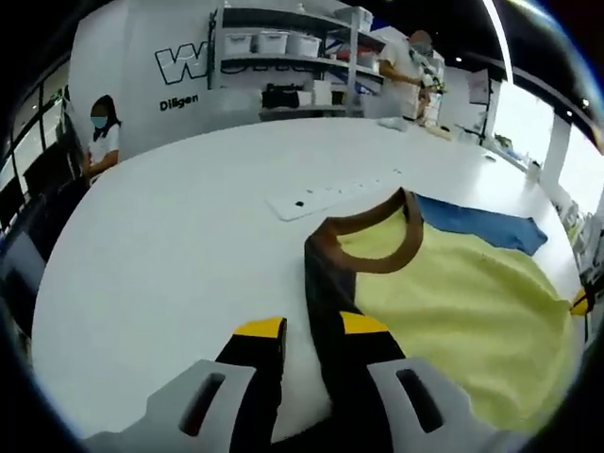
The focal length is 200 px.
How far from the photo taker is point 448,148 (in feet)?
2.107

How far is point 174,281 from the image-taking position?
0.144 meters

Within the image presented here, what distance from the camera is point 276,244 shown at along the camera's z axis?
187 mm

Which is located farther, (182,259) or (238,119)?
(238,119)

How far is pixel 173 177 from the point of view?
31.0 cm

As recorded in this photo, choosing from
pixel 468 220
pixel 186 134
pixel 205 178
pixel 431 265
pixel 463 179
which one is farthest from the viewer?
pixel 186 134

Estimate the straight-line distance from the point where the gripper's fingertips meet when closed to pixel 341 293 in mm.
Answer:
26

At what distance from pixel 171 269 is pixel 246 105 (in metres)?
1.658

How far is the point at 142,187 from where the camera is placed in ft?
0.947

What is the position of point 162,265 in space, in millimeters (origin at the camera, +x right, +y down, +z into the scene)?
(-140, 38, 156)

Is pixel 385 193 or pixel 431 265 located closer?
pixel 431 265

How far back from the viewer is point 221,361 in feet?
0.200

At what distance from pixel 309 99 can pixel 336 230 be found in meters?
2.153

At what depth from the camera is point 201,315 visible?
0.408 feet

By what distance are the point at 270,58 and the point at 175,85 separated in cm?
105.0

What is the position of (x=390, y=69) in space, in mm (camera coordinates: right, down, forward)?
(596, -1119, 1003)

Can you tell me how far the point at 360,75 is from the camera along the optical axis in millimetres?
2371

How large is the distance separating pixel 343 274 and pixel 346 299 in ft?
0.086

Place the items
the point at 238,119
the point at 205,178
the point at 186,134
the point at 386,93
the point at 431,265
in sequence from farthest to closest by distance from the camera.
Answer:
the point at 186,134
the point at 238,119
the point at 386,93
the point at 205,178
the point at 431,265

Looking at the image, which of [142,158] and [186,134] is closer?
[142,158]

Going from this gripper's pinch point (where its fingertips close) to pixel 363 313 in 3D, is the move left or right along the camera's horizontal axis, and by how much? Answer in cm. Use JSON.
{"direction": "right", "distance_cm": 4.2}

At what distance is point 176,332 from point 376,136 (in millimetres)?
692

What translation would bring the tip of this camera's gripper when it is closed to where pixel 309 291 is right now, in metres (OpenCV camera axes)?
(0.004, -0.005, 0.013)

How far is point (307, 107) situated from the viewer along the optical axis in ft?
5.897

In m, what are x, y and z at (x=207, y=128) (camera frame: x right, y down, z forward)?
(-0.790, -0.779, 1.318)

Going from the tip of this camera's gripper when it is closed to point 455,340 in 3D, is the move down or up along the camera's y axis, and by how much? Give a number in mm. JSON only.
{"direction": "down", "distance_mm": 35}

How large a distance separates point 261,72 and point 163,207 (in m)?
2.389
